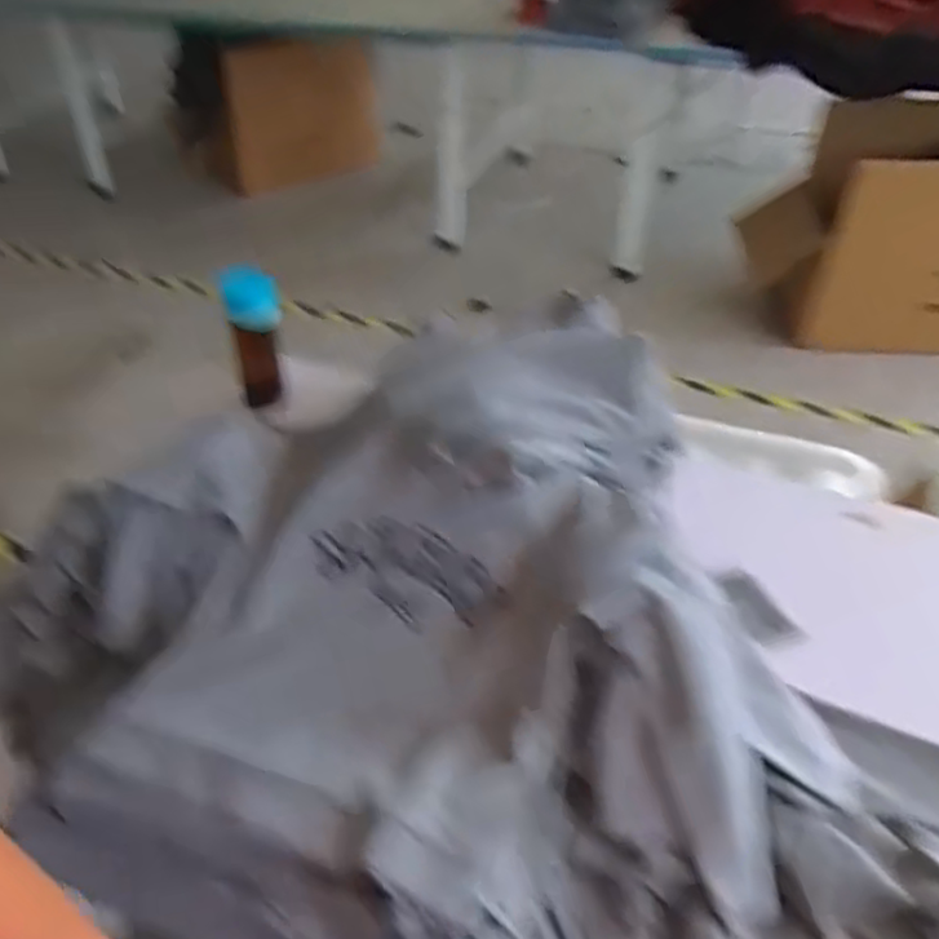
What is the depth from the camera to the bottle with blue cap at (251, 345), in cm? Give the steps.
Opposite edges: (242, 265), (276, 403)
True span across the view ≈ 21.0 cm
Span in pixels = sqrt((276 - 242)^2 + (403 - 265)^2) = 142 px
Focal length ≈ 850 px
Distance = focal length * true span / span in pixels = 850 * 21.0 / 142 = 125.7 cm
